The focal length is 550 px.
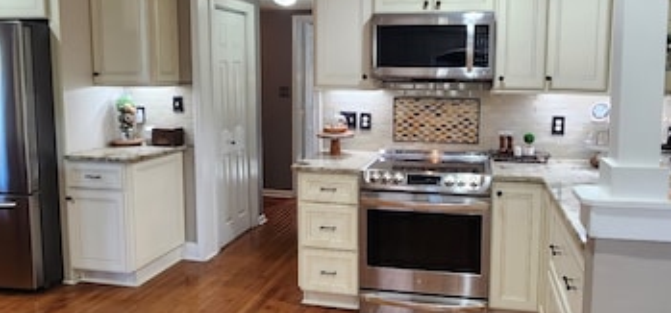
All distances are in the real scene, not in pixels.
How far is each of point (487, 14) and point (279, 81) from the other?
133 inches

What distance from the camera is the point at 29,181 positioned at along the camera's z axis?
11.8ft

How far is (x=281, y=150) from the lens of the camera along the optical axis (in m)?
6.24

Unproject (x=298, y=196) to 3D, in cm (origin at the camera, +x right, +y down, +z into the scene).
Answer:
(-21, 24, 328)

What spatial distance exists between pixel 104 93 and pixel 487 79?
2.73 metres

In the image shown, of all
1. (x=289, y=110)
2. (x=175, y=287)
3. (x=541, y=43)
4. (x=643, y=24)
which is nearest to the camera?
(x=643, y=24)

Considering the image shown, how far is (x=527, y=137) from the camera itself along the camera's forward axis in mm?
3377

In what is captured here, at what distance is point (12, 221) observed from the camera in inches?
142

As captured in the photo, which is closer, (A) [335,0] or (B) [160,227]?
(A) [335,0]

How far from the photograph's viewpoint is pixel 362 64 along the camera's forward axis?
337 cm

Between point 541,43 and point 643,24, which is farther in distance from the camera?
point 541,43

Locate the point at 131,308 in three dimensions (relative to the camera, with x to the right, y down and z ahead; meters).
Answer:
(-1.21, 0.91, 3.44)

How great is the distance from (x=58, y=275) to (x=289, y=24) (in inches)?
131

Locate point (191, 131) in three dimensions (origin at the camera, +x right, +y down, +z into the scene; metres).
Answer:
(-1.06, -0.19, 4.19)

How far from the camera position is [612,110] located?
58.7 inches

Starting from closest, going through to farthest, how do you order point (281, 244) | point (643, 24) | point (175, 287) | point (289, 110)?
point (643, 24) < point (175, 287) < point (281, 244) < point (289, 110)

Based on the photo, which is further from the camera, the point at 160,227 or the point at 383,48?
the point at 160,227

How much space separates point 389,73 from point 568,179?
46.4 inches

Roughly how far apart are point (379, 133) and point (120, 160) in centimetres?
169

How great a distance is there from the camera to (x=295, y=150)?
6.08 m

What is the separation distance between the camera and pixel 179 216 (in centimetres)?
421

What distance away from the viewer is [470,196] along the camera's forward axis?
2916mm

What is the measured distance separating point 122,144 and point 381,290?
222 cm
